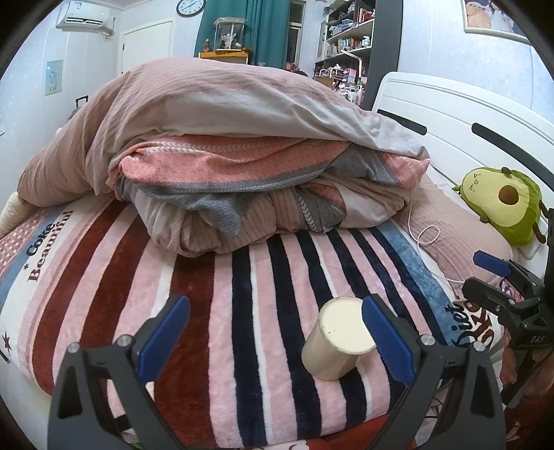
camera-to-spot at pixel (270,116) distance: 31 centimeters.
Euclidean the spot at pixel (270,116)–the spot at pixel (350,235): 33 centimeters.
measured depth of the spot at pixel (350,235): 49 centimeters.
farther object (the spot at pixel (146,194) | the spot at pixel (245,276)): The spot at pixel (245,276).
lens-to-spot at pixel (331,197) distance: 45 centimeters.
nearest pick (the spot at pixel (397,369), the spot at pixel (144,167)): The spot at pixel (397,369).
